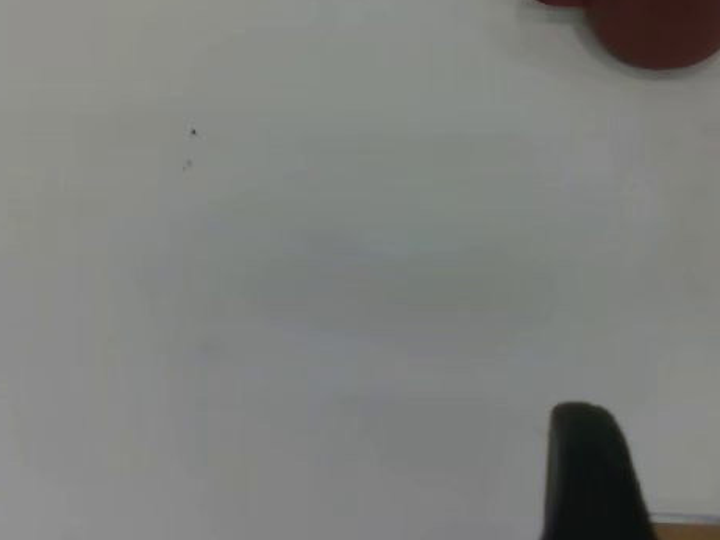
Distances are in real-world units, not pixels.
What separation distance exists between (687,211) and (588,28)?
13.2cm

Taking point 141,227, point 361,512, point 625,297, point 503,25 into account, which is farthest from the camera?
point 503,25

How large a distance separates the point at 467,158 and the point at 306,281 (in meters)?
0.115

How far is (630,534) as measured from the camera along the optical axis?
3.55 inches

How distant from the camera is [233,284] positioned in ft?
1.680

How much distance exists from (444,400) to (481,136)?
0.157 m

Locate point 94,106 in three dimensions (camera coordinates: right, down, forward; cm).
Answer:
(-15.3, -9.5, 56.6)

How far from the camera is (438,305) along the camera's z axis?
49.8cm

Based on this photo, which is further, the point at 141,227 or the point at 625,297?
the point at 141,227

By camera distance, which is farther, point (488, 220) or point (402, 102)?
point (402, 102)

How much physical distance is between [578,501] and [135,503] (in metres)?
0.405

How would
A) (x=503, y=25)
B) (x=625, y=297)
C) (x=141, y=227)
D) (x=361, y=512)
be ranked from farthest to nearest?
(x=503, y=25)
(x=141, y=227)
(x=625, y=297)
(x=361, y=512)

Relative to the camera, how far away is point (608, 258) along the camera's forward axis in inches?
19.75

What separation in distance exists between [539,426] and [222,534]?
0.524ft

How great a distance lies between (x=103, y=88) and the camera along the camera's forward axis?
57.1 cm

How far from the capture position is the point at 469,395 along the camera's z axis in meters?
0.477

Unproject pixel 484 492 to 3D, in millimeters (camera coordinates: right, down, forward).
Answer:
(60, 107, 457)

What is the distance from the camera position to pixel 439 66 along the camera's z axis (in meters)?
0.561

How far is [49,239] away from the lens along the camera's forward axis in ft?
1.745

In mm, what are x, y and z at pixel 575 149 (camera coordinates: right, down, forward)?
(121, -68, 531)

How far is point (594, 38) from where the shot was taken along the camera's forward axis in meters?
0.562

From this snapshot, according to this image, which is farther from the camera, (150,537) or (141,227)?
(141,227)

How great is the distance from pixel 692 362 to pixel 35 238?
35.3 centimetres
